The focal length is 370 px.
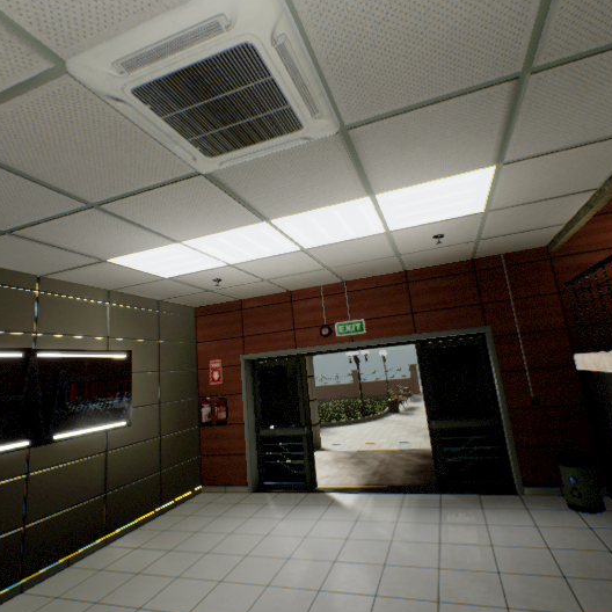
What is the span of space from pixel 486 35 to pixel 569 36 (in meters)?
0.42

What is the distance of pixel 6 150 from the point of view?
2118 millimetres

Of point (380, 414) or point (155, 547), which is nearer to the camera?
point (155, 547)

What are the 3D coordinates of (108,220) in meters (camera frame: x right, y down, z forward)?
(-1.68, -0.73, 3.14)

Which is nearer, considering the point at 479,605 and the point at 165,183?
the point at 165,183

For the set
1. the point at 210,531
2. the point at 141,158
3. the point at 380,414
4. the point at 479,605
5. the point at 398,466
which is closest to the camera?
the point at 141,158

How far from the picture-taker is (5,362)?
155 inches

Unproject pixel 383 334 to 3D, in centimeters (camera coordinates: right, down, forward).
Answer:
(124, 44, 593)

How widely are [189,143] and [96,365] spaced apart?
3.93 metres

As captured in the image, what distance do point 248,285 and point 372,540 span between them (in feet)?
12.3

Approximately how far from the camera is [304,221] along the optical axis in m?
3.56

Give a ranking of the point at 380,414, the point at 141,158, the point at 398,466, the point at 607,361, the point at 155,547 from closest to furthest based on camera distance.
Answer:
the point at 141,158 < the point at 607,361 < the point at 155,547 < the point at 398,466 < the point at 380,414

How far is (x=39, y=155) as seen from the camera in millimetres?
2198

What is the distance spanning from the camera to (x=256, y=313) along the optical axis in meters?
6.76

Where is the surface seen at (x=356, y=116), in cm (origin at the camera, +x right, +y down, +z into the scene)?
(29, -110, 210)

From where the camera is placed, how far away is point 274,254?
4.46 metres

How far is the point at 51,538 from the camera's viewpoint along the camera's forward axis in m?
4.23

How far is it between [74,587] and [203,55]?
4.91 metres

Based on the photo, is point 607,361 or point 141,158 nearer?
point 141,158

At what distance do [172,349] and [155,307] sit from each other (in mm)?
782

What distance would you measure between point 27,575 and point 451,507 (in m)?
4.82

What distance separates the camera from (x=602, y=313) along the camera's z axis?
496cm

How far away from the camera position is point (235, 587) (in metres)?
3.57
